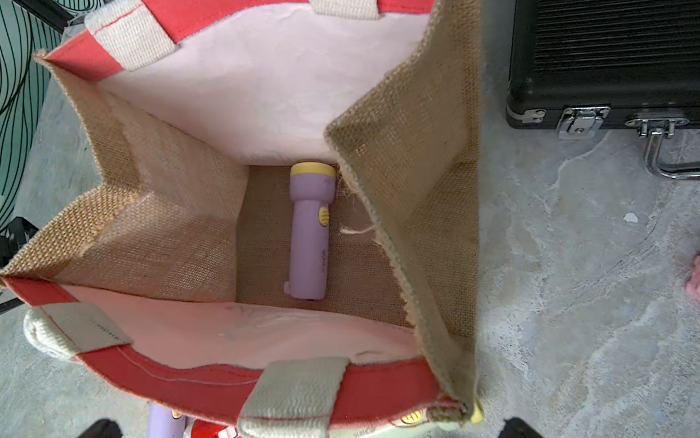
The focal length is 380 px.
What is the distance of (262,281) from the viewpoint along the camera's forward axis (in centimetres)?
38.3

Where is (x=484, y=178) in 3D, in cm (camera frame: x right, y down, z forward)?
(11.7, -3.4, 36.2)

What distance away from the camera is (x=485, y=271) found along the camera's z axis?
344mm

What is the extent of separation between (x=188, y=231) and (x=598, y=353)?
0.323 m

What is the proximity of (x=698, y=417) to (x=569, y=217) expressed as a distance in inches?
5.81

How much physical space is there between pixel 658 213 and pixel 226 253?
1.164 ft

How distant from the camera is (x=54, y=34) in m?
0.621

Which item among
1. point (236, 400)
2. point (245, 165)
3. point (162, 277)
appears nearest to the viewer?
point (236, 400)

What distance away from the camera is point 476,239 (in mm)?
342

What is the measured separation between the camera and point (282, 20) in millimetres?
211

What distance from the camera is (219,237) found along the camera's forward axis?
337 mm

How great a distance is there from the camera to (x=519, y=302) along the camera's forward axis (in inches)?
13.08

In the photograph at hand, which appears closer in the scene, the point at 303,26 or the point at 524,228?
the point at 303,26

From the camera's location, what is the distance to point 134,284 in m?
0.259

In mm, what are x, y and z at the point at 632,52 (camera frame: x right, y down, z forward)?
(194, -108, 297)

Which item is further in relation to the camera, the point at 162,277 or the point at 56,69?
the point at 162,277

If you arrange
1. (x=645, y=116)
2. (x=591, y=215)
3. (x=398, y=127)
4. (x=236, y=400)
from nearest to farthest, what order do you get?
(x=236, y=400) → (x=398, y=127) → (x=645, y=116) → (x=591, y=215)

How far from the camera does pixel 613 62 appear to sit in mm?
299

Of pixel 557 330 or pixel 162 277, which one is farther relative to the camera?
pixel 557 330

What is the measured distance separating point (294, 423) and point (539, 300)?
26.2cm

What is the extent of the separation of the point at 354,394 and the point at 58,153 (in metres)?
0.615

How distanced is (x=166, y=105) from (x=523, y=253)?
30.8 centimetres

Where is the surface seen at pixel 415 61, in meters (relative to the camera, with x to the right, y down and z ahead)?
(0.023, -0.054, 0.145)
